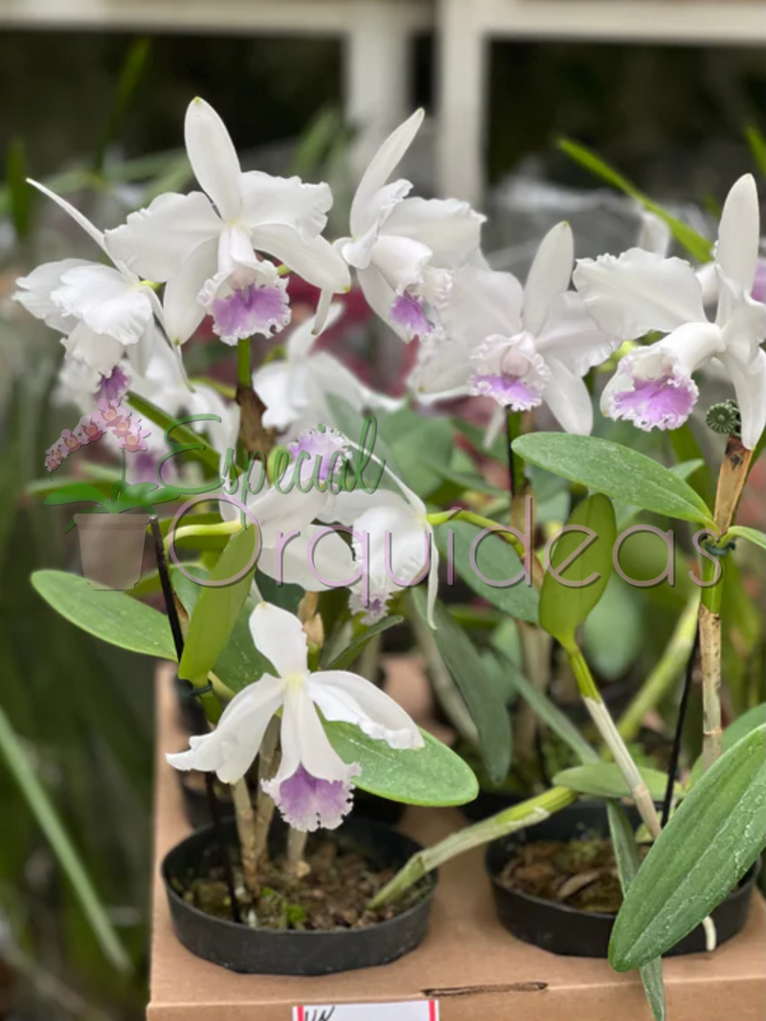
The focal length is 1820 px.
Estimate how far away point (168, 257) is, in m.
0.989
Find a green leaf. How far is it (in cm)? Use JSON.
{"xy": [616, 474], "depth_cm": 96.4}
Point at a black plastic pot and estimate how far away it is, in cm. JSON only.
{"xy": [288, 942], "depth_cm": 104.7}
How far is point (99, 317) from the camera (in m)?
0.960
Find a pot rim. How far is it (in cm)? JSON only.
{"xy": [291, 933], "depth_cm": 104.3}
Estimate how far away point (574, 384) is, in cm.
106.4
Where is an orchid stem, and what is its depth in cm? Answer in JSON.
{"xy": [715, 595], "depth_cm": 100.9}
